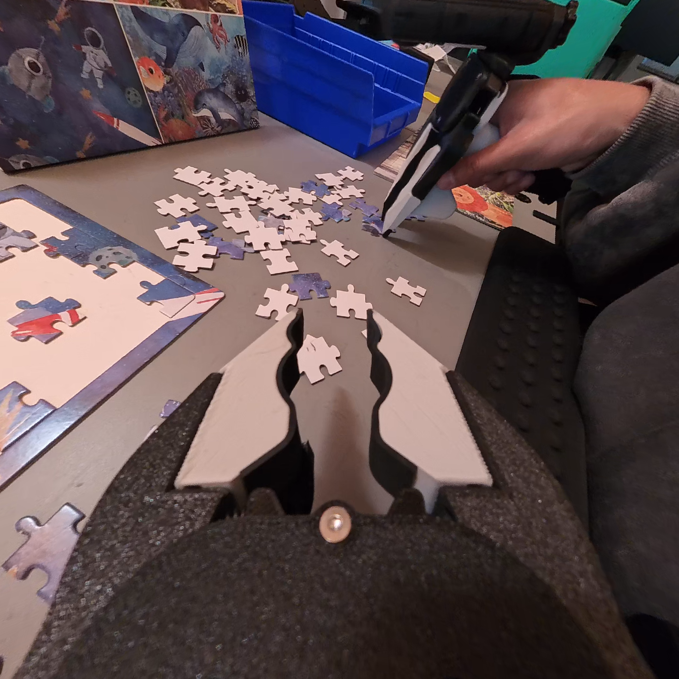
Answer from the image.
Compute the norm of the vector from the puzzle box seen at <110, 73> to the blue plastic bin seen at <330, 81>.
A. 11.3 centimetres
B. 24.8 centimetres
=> B
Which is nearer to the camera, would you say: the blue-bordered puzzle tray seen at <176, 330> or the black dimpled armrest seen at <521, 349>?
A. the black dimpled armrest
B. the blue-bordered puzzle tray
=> B
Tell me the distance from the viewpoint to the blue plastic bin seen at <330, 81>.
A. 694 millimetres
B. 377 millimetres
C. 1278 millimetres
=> B
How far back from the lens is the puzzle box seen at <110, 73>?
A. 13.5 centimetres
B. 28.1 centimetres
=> B
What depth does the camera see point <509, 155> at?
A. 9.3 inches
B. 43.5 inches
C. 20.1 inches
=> A
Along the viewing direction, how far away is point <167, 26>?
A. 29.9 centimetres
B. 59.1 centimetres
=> A
